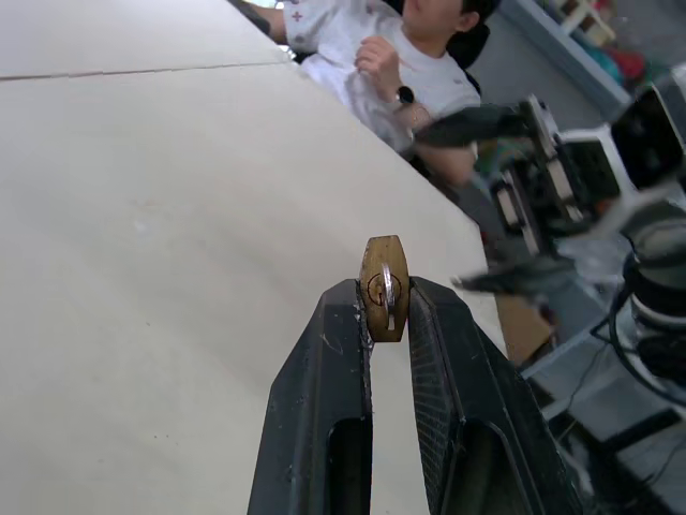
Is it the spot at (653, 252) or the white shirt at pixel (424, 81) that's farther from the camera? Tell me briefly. The white shirt at pixel (424, 81), it's more distant.
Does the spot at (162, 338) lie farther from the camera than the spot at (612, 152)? no
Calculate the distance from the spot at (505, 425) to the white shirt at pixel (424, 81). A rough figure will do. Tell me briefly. 1014 millimeters
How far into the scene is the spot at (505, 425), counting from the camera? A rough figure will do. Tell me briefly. It's 59 millimeters away.
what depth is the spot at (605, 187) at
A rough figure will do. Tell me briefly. The depth is 214 millimeters.
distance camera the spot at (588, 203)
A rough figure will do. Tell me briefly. 216 millimeters or so.
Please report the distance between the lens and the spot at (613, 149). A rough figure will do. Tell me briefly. About 216 millimeters from the camera.
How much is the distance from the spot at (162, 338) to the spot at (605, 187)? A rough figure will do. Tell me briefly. approx 224 millimeters
